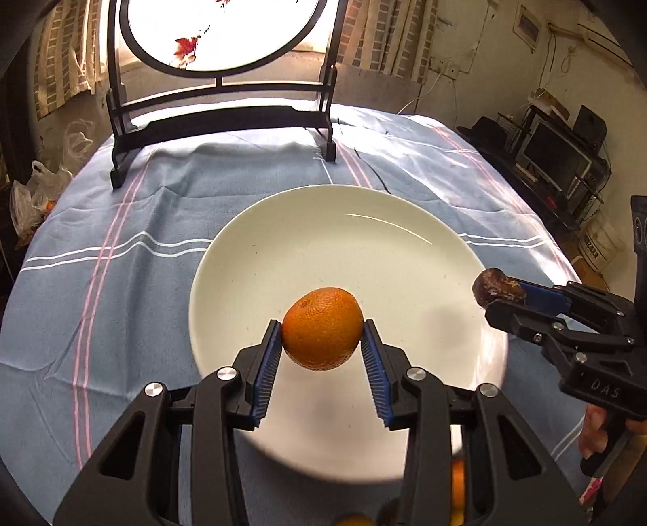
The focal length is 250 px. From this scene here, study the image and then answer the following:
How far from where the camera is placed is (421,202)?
1.079 feet

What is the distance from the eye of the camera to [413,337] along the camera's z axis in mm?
189

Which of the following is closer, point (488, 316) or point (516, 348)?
point (488, 316)

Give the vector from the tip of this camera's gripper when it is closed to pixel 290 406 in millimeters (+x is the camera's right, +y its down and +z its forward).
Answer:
(-20, 56, 11)

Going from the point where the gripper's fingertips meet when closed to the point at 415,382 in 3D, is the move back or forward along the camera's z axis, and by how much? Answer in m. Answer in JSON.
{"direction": "back", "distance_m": 0.059}

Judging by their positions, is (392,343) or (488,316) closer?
(488,316)

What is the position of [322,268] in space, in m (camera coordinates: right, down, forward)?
(0.001, 0.002, 0.217)

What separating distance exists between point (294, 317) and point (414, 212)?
0.19 meters

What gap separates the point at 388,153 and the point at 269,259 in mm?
332

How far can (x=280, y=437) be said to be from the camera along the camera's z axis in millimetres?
115

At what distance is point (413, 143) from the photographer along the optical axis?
478mm

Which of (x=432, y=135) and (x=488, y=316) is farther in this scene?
(x=432, y=135)

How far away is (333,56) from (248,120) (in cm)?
17.2

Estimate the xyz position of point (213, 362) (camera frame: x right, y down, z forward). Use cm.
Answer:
(-6.5, 5.8, 13.2)

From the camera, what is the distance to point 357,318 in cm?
11.5

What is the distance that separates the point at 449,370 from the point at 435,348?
0.02 metres

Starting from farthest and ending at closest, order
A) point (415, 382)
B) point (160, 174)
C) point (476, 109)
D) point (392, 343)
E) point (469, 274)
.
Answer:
point (476, 109) → point (160, 174) → point (469, 274) → point (392, 343) → point (415, 382)

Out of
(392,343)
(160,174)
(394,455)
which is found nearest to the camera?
(394,455)

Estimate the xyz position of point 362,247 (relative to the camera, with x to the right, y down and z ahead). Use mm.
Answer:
(40, -18, 239)

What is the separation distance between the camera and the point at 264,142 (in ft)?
1.24

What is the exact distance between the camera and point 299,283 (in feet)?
0.67

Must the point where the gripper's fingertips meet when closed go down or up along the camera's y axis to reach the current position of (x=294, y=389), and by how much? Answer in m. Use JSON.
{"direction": "down", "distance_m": 0.048}

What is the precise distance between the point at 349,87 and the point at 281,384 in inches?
45.23

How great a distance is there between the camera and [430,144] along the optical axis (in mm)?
499

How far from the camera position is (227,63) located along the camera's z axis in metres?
0.26

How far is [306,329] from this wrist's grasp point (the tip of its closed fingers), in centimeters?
2.6

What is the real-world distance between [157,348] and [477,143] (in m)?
1.43
